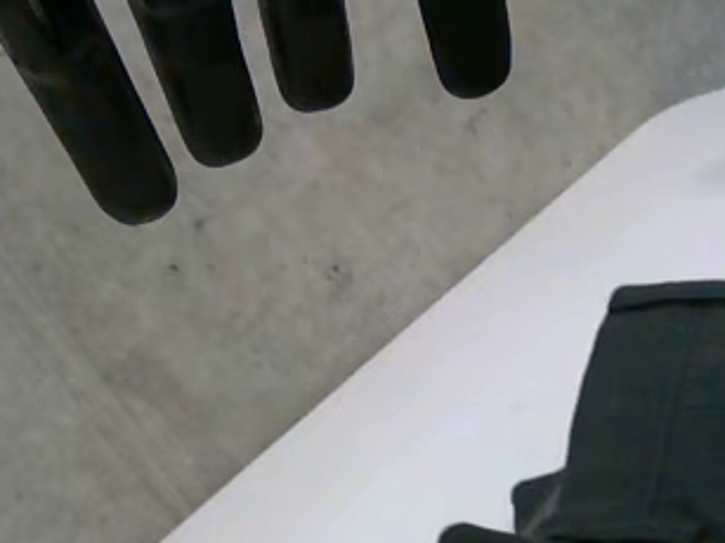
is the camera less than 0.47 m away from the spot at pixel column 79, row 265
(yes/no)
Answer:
No.
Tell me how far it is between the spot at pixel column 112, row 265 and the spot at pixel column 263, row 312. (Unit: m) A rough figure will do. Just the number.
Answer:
0.12
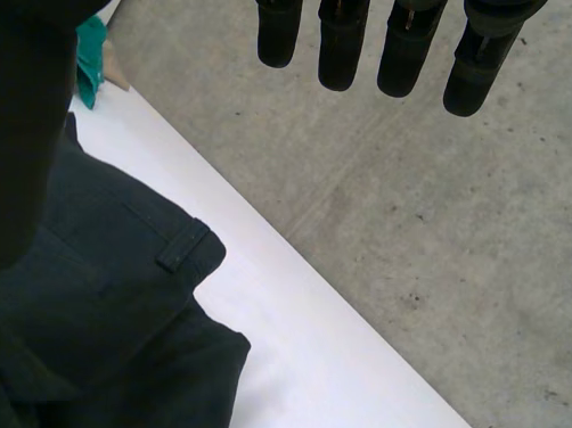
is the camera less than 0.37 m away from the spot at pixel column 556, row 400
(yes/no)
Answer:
No.
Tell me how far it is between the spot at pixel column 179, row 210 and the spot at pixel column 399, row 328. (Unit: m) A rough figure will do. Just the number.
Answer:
0.47
